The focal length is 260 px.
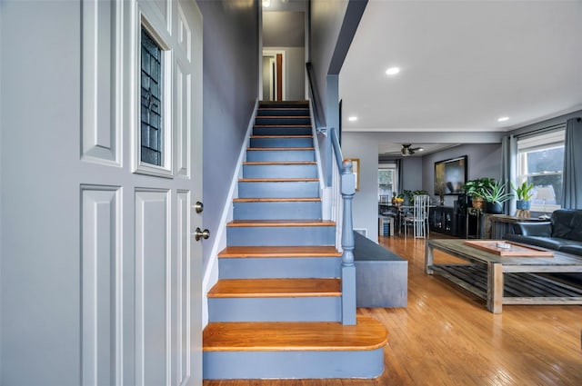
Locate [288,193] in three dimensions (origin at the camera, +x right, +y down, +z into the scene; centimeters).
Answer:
(-2, 1, 258)

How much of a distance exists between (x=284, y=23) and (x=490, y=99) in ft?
13.3

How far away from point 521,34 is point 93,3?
10.4 feet

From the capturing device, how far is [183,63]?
1104 mm

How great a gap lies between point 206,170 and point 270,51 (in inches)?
209

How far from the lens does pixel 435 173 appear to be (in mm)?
8430

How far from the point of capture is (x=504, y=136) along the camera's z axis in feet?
18.6

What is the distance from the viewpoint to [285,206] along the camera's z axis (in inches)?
92.9

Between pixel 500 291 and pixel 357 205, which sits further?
pixel 357 205

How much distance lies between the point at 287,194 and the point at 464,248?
7.08 ft

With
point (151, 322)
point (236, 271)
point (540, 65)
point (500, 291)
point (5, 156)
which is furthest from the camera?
point (540, 65)

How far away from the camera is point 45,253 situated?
0.50m

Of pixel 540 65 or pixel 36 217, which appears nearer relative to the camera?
pixel 36 217

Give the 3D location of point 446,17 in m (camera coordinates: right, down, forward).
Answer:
(1.26, -1.42, 2.11)

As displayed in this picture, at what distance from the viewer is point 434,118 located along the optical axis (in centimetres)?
501

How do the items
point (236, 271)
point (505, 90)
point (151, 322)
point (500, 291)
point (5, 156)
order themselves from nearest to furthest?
point (5, 156), point (151, 322), point (236, 271), point (500, 291), point (505, 90)

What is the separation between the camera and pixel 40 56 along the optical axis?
0.49 m

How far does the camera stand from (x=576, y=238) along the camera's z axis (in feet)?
11.6

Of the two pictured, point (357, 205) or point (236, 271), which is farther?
point (357, 205)

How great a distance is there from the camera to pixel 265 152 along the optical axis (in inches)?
117

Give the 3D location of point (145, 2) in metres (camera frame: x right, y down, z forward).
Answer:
(-0.46, -0.61, 0.83)

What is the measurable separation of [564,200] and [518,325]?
11.4ft

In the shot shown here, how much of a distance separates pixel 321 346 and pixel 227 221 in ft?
3.92
